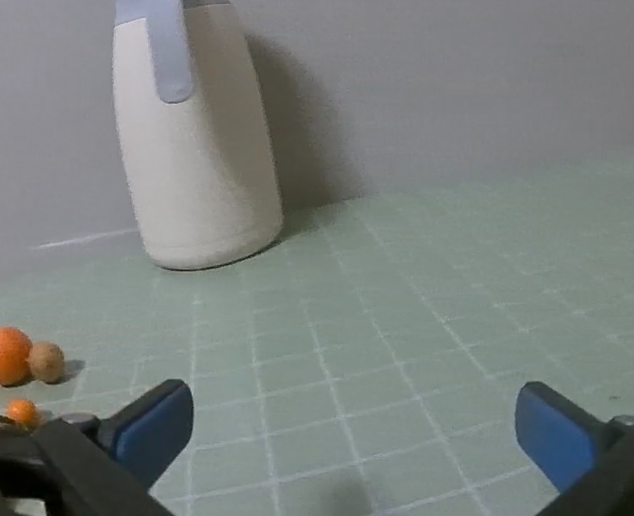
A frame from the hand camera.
Q1. how far is it the surface at (x=596, y=59) to the surface at (x=421, y=219)
Measure in metres.
A1. 0.321 m

Q2. How far back from the lens is the surface at (x=421, y=219)? Measure in metres.
A2. 0.528 m

Q3. Guess how far the surface at (x=596, y=59) is from the lens. Measure in metres.
A3. 0.610 m

Q4. Which is closer to where the photo was taken from, the surface at (x=585, y=6) or the surface at (x=166, y=177)?
A4. the surface at (x=166, y=177)

Q5. Give me the depth of the surface at (x=500, y=467). Measure in metres.
A5. 0.219 m

